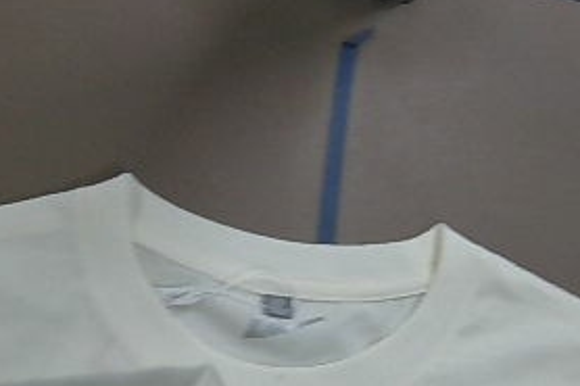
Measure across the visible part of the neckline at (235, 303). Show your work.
True size: about 16.8 cm
Opposite edges: (89, 280), (443, 337)
Size in pixels = sqrt((443 - 89)^2 + (337 - 280)^2) = 359 px
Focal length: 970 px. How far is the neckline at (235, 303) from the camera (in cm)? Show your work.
Depth = focal length * true size / size in pixels = 970 * 16.8 / 359 = 45.4 cm
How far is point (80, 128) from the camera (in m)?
0.464
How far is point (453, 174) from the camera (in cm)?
51.4
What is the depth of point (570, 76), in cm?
55.4
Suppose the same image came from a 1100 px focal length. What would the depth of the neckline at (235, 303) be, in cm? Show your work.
Depth = focal length * true size / size in pixels = 1100 * 16.8 / 359 = 51.5 cm
